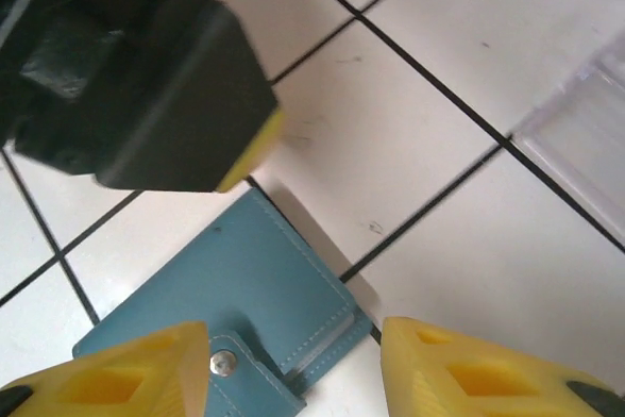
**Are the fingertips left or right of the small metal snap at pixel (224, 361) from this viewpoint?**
right

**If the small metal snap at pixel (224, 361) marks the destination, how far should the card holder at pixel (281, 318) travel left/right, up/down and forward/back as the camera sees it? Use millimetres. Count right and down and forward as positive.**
-22, +15, -6

